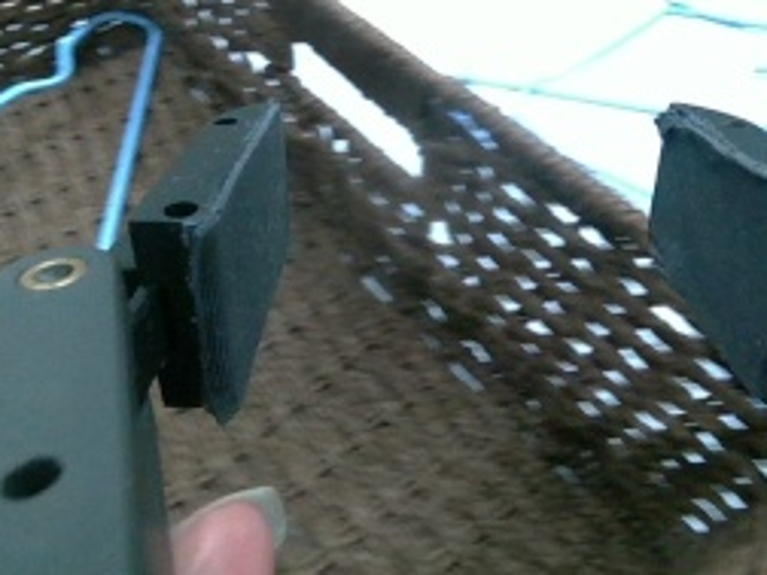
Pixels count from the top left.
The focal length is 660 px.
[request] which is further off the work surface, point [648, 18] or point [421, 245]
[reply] Point [421, 245].
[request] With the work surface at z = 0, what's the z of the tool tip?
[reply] 162 millimetres.
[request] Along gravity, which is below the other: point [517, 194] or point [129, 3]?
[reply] Point [129, 3].
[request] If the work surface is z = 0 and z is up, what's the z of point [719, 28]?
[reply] 0 millimetres.
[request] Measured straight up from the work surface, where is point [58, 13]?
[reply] 28 millimetres.
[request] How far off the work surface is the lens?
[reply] 241 millimetres.
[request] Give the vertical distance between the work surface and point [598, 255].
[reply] 98 millimetres.
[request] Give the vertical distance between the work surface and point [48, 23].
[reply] 24 millimetres.
